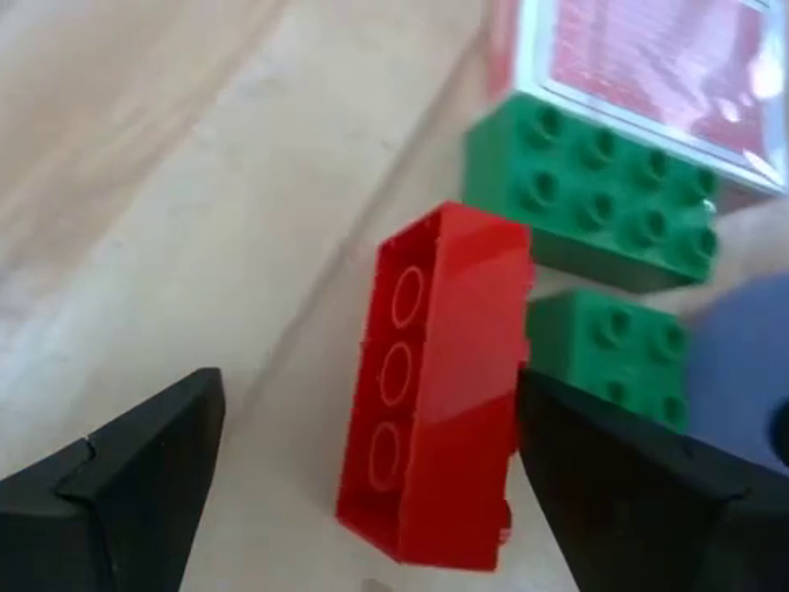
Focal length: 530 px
How long is the larger green brick located at x=612, y=199 please?
Around 68 millimeters.

Would a 50 millimeters slot accommodate the larger green brick located at x=612, y=199 widthwise?
Yes.

Which is nearer to us in this shot, the small green square brick located at x=609, y=344 or the small red plastic brick located at x=423, y=504?
The small red plastic brick.

